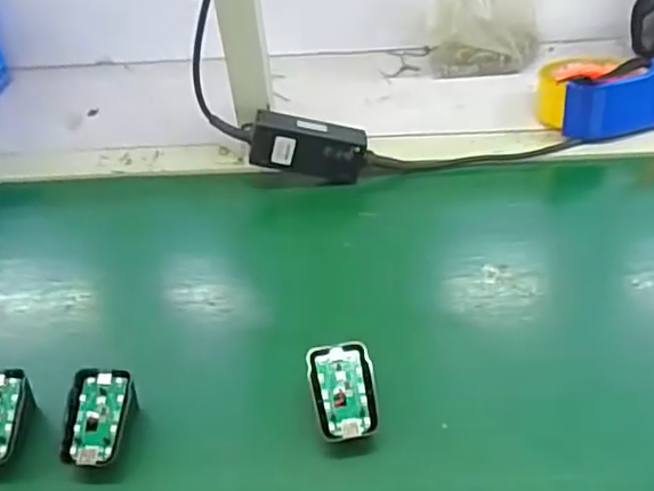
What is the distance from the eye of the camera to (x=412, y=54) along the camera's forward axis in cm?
91.9

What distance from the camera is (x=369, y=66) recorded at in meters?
0.896

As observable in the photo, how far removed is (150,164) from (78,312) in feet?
0.736

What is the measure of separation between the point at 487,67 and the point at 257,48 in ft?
1.126

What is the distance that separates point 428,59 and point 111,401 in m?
0.645

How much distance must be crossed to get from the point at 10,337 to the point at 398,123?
18.58 inches

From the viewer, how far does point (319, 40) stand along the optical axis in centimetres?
111.0

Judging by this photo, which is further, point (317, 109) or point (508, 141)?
point (317, 109)

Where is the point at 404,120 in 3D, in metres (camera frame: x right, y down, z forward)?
(0.093, -0.147, 0.786)

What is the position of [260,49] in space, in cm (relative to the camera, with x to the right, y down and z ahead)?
(-6.3, -19.0, 65.5)

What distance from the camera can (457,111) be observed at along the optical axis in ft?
2.562

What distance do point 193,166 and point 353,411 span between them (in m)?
0.396

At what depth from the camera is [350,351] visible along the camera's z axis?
47.5cm

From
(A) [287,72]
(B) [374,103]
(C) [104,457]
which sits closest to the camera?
(C) [104,457]

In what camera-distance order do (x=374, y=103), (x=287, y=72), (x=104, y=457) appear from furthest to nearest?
(x=287, y=72), (x=374, y=103), (x=104, y=457)

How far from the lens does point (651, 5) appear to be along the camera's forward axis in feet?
2.690

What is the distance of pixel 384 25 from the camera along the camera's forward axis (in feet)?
3.629

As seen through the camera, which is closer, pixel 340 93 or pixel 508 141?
pixel 508 141

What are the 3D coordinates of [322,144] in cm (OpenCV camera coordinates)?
(-0.3, -10.0, 66.6)

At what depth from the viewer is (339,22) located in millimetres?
1101

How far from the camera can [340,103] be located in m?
0.837

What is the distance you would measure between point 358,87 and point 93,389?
0.536 metres
